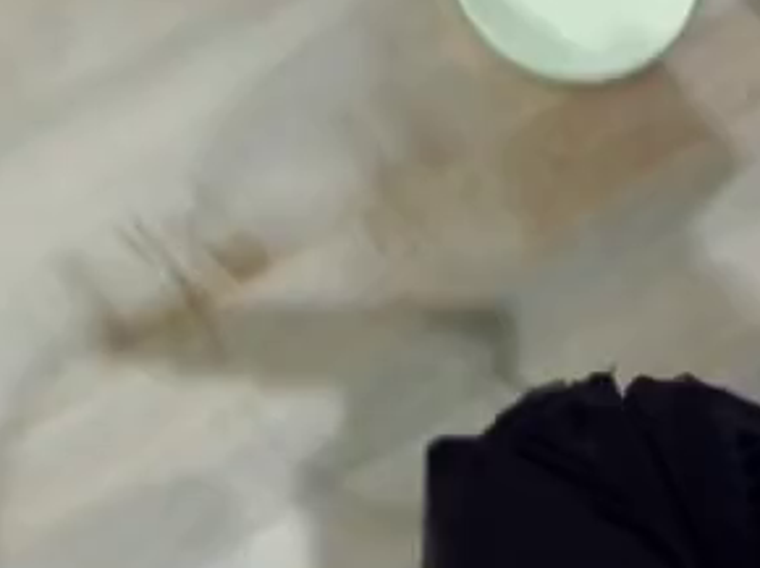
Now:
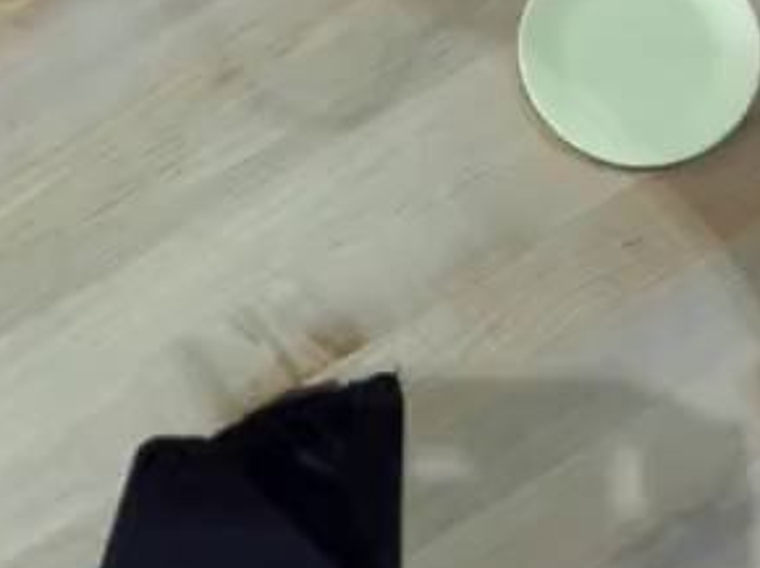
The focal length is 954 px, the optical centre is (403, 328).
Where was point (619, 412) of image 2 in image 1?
[541, 342]
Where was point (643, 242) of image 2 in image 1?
[571, 162]
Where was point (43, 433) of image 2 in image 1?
out of view
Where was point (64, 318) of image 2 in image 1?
out of view
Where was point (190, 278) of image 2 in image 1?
[70, 184]
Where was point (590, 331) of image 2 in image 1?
[514, 256]
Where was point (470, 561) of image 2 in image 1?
[382, 498]
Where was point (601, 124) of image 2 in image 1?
[532, 31]
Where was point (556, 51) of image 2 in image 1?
out of view
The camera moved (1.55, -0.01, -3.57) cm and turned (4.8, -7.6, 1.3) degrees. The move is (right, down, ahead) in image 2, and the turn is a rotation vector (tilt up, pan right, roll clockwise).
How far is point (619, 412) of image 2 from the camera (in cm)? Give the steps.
Same point in image 1: (541, 342)
Lens distortion: small
Corrected for the turn = (541, 342) rotated by (-4.8, 7.6, -1.3) degrees = (676, 419)
Parallax in x = 676 - 619 = 57 px
Pixels from centre = 676 - 403 = 273 px
Depth = (focal length * move right - pixels from centre * move ahead) / parallax = (954 * 1.55 - 273 * (-3.57)) / 57 = (1478.7 - (-974.61)) / 57 = 2453.31 / 57 = 43.0 cm
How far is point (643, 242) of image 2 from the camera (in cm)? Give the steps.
Same point in image 1: (571, 162)
Lens distortion: small
Corrected for the turn = (571, 162) rotated by (-4.8, 7.6, -1.3) degrees = (700, 234)
Parallax in x = 700 - 643 = 57 px
Pixels from centre = 700 - 403 = 297 px
Depth = (focal length * move right - pixels from centre * move ahead) / parallax = (954 * 1.55 - 297 * (-3.57)) / 57 = (1478.7 - (-1060.29)) / 57 = 2538.99 / 57 = 44.5 cm
